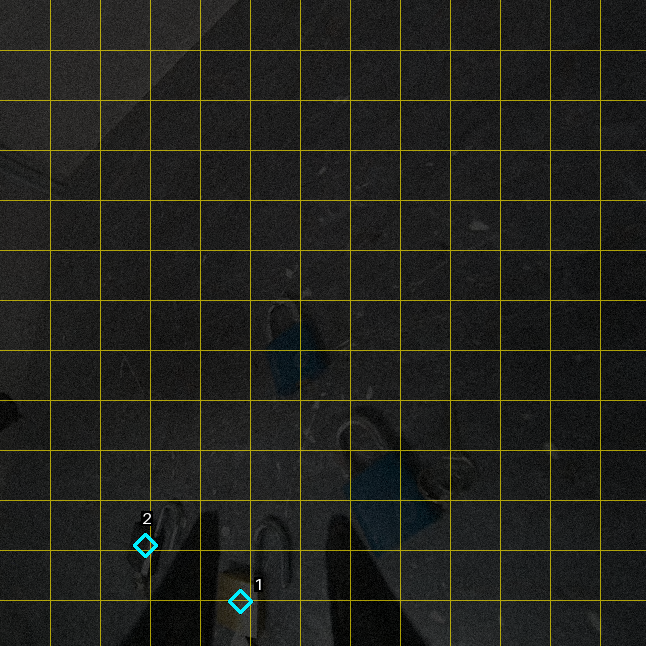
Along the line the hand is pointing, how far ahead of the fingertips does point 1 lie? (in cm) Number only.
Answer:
6.8
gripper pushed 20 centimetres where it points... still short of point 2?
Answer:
no
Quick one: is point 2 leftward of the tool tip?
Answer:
yes
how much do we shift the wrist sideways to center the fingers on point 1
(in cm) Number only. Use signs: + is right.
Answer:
-1.8
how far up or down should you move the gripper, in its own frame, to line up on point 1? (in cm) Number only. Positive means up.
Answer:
-16.1
